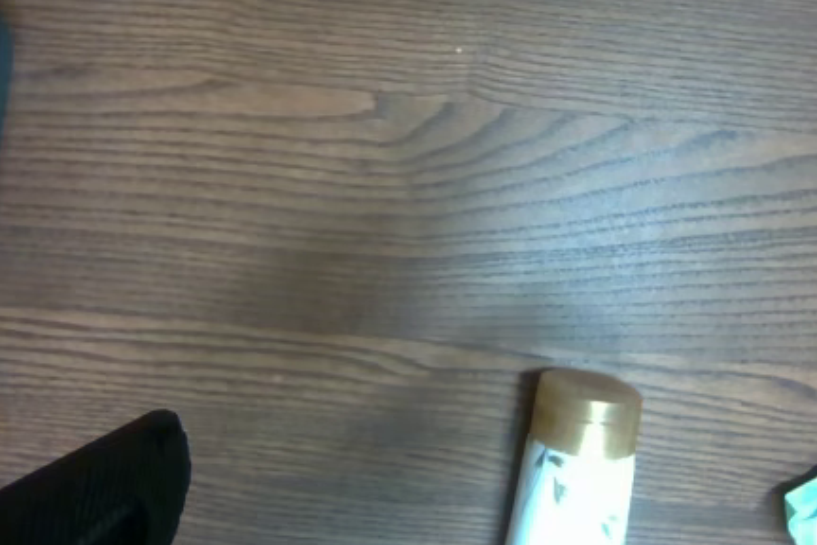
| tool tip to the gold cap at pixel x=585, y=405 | 17.4 cm |
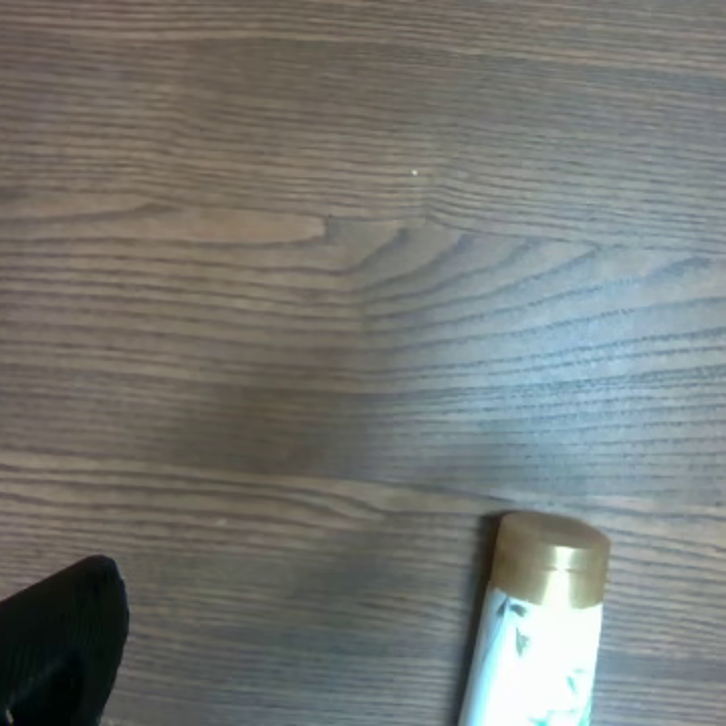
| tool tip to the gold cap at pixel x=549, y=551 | 17.4 cm |
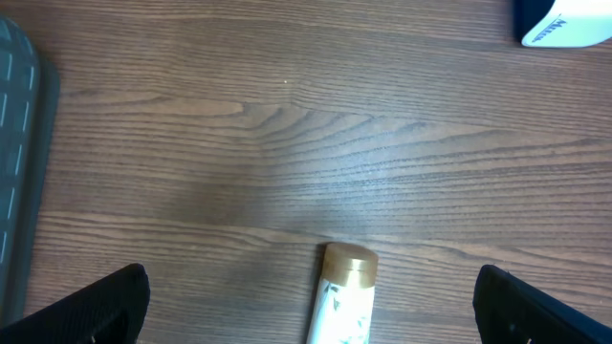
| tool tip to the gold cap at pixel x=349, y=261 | 17.3 cm |
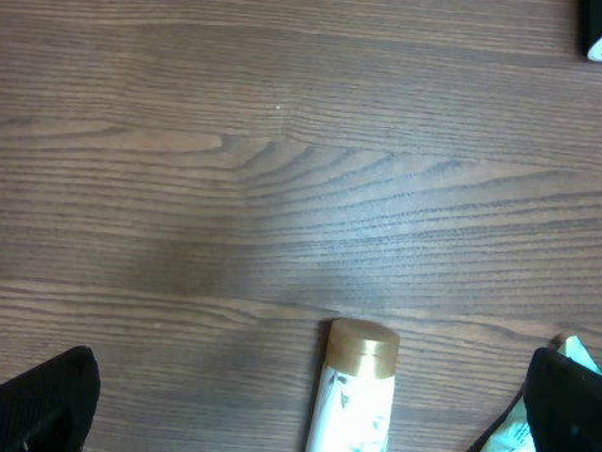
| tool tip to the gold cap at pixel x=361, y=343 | 17.4 cm |
